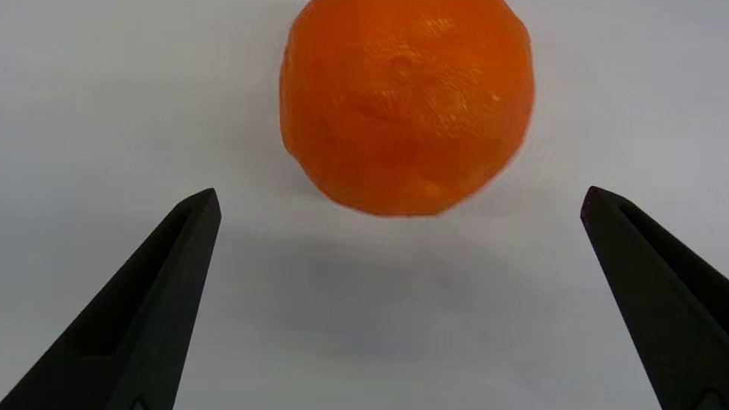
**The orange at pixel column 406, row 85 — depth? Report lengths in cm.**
Approximately 11.5 centimetres.

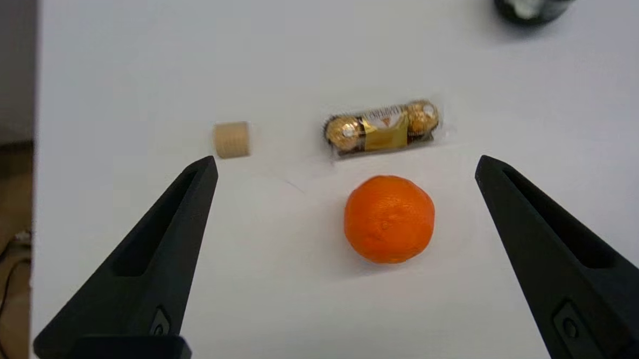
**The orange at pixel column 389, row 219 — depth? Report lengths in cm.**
Approximately 25.8 centimetres.

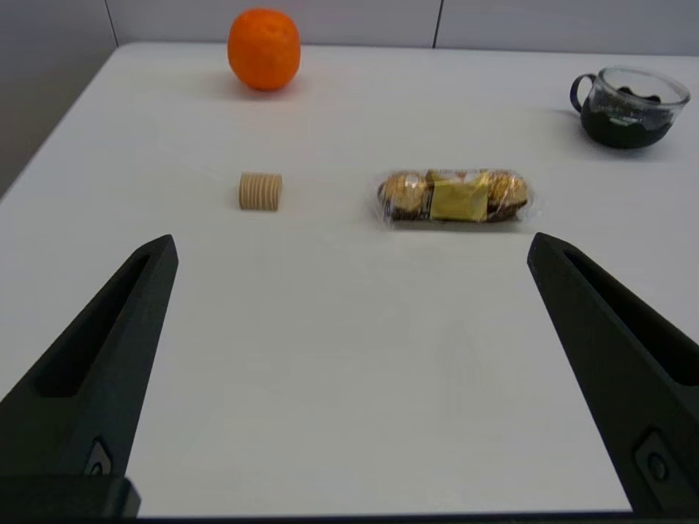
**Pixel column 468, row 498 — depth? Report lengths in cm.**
Approximately 22.4 centimetres.

